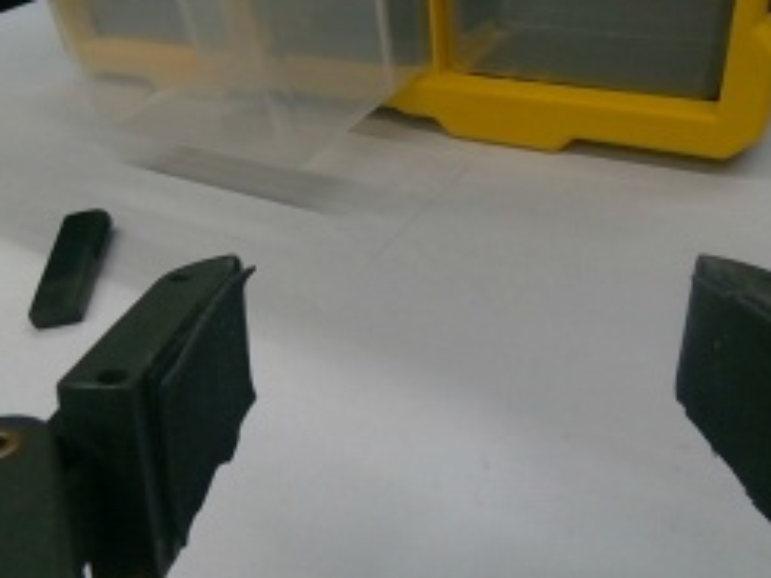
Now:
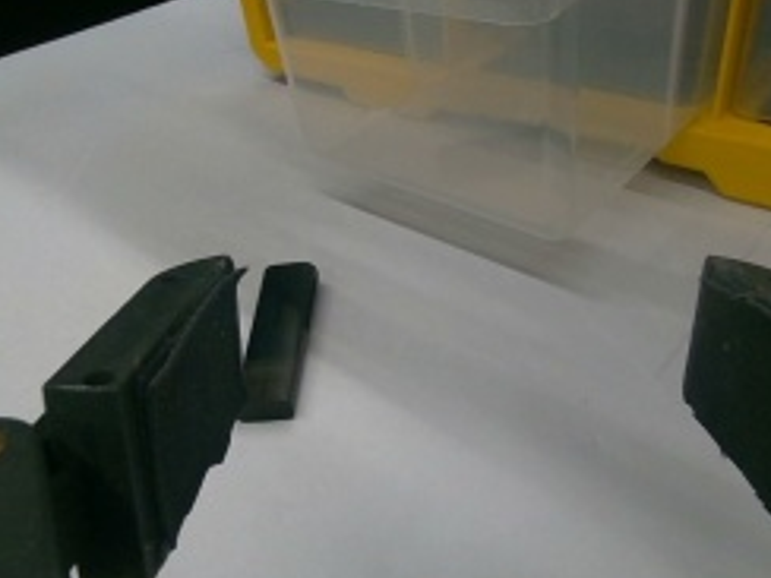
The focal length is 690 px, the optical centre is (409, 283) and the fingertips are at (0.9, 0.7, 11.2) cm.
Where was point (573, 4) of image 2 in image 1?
out of view
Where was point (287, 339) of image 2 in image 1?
[78, 264]
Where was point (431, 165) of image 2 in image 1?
[212, 129]
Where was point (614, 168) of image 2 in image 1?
[348, 117]
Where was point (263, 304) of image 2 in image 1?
[60, 242]
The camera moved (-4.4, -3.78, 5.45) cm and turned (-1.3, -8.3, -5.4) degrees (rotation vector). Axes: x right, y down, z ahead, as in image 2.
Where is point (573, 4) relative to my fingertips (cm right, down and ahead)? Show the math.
Same point in image 1: out of view, so can't triangulate
Depth ~ 15.6 cm
Right of the camera = (x - centre x) * depth / focal length = (573 - 409) * 15.6 / 690 = 3.7 cm
Down from the camera = (y - centre y) * depth / focal length = (4 - 283) * 15.6 / 690 = -6.3 cm
From the fingertips = (right, down, depth) - fingertips = (3.7, -6.3, 15.6) - (0.9, 0.7, 11.2) = (2.8, -7.0, 4.4) cm
Would closing now pinch that exact spot? no
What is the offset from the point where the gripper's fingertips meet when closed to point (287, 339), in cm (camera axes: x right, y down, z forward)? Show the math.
Same point in image 1: (78, 264)
Lens distortion: small
Without the rotation = (78, 264) rotated by (1.3, 8.3, 5.4) degrees = (197, 225)
Disparity in y = 225 - 339 = -114 px
Pixels from centre = 225 - 283 = -58 px
Depth = (focal length * move down - pixels from centre * move ahead) / disparity = (690 * (-3.78) - (-58) * 5.45) / (-114) = (-2608.2 - (-316.1)) / (-114) = -2292.1 / (-114) = 20.1 cm
Right of the camera = (x - centre x) * depth / focal length = (287 - 409) * 20.1 / 690 = -3.6 cm
Down from the camera = (y - centre y) * depth / focal length = (339 - 283) * 20.1 / 690 = 1.6 cm
From the fingertips = (right, down, depth) - fingertips = (-3.6, 1.6, 20.1) - (0.9, 0.7, 11.2) = (-4.5, 0.9, 8.9) cm
Would closing now pinch that exact spot? no
